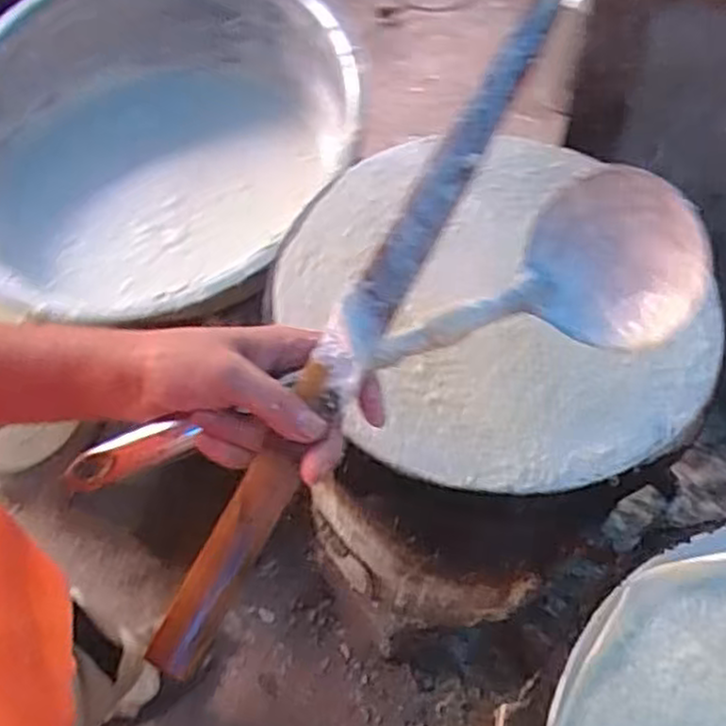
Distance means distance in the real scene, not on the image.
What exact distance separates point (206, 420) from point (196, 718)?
105.2 cm

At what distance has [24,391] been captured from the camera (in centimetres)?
40.6

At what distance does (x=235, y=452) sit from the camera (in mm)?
384

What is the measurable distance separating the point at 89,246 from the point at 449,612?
645 millimetres

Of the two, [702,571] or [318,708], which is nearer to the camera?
[702,571]

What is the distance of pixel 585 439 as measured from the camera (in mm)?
572

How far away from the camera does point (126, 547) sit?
1.401 meters

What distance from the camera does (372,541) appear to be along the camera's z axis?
790mm

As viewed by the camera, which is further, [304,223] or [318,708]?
[318,708]

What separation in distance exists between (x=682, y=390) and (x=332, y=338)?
34.0 cm

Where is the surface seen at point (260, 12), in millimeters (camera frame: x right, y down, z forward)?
(-143, -489, 1029)

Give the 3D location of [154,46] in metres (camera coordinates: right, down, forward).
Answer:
(-0.306, -0.464, 1.083)

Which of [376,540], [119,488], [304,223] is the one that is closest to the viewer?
[304,223]

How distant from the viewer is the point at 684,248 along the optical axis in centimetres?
37.9

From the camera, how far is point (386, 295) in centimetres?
39.0

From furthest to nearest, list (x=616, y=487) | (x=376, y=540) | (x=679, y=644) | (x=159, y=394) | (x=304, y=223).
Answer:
(x=376, y=540) → (x=304, y=223) → (x=616, y=487) → (x=679, y=644) → (x=159, y=394)

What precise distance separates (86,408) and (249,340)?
98 mm

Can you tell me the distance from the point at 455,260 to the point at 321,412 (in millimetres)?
335

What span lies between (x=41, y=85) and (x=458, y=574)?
2.853 feet

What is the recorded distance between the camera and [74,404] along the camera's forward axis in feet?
1.333

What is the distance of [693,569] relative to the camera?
511 mm

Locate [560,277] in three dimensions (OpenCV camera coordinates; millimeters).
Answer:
(110, -48, 419)
